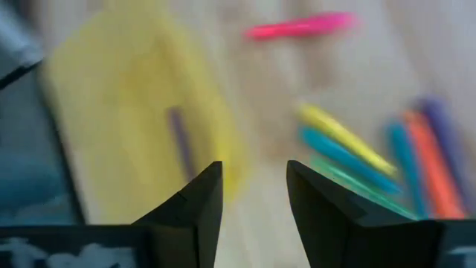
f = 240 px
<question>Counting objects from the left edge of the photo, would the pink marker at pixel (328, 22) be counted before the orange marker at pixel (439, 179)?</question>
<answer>yes</answer>
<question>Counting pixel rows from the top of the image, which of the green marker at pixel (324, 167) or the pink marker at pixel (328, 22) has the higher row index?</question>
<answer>the green marker</answer>
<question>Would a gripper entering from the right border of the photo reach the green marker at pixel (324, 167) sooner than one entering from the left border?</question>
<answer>yes</answer>
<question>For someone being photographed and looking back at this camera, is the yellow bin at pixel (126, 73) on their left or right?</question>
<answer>right</answer>
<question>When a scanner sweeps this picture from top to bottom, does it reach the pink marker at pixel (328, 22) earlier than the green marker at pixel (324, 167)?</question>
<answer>yes</answer>
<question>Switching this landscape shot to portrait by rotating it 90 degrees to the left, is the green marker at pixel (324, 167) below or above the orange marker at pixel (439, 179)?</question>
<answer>below</answer>
